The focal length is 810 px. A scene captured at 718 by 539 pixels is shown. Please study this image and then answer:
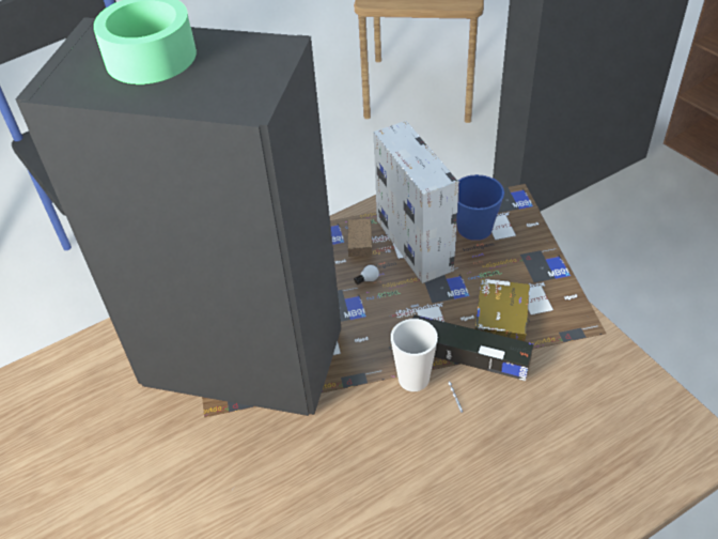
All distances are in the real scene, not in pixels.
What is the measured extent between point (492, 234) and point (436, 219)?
0.657 feet

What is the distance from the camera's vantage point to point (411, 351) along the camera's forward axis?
1223mm

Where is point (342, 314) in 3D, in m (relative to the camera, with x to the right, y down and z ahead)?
(-0.027, 0.074, 1.327)

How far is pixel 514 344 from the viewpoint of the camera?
1.22m

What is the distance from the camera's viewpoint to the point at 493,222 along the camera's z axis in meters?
1.41

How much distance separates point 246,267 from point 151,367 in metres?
0.32

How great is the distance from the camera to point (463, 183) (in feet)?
4.64

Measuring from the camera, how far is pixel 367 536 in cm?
107.1

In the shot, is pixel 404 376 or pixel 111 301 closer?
pixel 111 301

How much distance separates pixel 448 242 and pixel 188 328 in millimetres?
452

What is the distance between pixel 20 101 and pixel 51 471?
559mm

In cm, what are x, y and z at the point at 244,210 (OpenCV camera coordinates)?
(-12.8, -6.6, 90.3)

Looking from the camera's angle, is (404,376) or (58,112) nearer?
(58,112)

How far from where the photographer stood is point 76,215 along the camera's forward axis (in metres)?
0.98

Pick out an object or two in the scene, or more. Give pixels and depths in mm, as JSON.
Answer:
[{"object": "box", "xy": [359, 237], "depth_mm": 1414}]

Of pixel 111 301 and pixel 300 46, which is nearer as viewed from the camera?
pixel 300 46

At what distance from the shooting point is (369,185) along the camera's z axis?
2832mm

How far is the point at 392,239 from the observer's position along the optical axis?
56.17 inches
